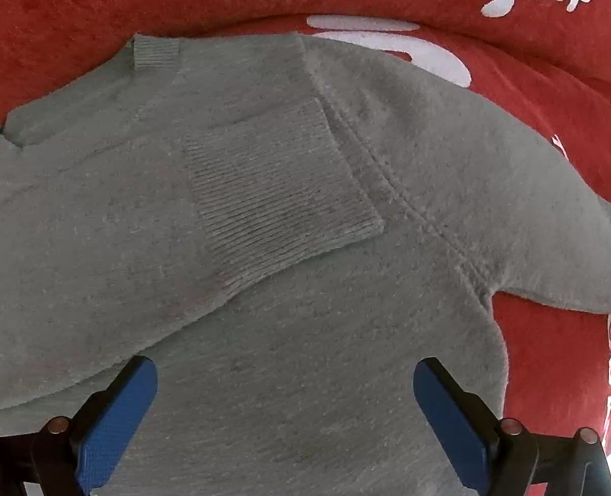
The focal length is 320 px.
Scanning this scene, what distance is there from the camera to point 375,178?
17.7 centimetres

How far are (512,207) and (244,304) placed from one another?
0.575 ft

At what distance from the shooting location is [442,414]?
84mm

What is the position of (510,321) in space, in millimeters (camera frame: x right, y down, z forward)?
(121, 40, 153)

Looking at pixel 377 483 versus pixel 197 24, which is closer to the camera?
pixel 377 483

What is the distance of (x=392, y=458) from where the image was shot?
0.133 m

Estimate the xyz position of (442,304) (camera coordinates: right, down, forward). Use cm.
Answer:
(7.6, 3.0, 16.0)

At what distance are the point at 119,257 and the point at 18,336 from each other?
0.089 metres

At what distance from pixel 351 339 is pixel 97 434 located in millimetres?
122

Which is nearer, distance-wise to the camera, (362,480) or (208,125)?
(362,480)

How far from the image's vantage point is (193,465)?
0.126 meters

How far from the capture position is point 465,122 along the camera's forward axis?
18.5cm

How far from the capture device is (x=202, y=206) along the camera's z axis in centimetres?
16.5

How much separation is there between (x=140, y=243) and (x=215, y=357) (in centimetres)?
7.4

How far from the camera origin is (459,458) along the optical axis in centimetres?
7.0

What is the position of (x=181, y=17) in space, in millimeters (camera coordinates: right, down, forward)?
(-90, -178, 179)

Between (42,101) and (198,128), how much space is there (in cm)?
14.4

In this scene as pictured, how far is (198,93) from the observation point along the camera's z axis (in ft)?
0.582

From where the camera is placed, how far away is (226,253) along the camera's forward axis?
0.158 metres

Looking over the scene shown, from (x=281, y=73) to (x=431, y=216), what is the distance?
0.130 m

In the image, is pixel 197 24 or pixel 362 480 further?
pixel 197 24
